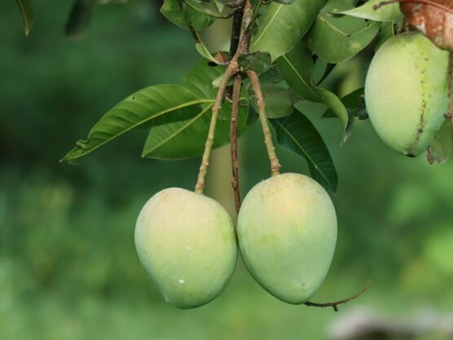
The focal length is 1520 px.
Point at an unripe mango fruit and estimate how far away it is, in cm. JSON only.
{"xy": [288, 235], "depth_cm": 116.0}
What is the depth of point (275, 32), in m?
1.22
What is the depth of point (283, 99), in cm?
130.3
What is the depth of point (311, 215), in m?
1.17
